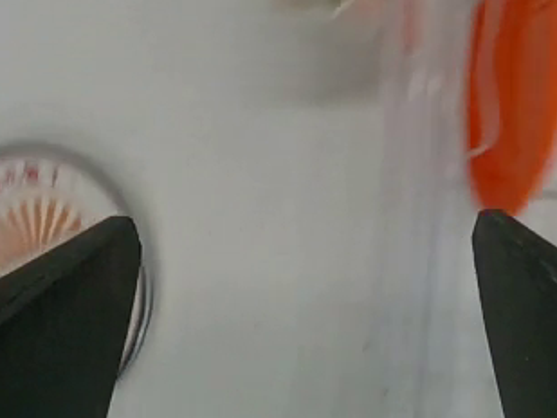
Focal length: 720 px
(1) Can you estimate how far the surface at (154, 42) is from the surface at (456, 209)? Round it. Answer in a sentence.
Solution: Taking depth into account, the surface at (456, 209) and the surface at (154, 42) are 23 centimetres apart.
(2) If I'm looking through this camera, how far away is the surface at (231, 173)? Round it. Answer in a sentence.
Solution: The image puts the surface at (231, 173) at a depth of 45 centimetres.
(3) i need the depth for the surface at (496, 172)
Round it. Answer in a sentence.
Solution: In this image, the depth of the surface at (496, 172) is roughly 33 centimetres.
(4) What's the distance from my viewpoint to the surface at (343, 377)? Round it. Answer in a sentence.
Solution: The estimated depth of the surface at (343, 377) from the camera is 43 centimetres.
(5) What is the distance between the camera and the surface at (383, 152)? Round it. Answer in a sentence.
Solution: Seen from the camera, the surface at (383, 152) lies at a depth of 42 centimetres.
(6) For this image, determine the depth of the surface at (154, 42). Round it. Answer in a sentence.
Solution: Looking through the camera, the surface at (154, 42) is about 47 centimetres away.
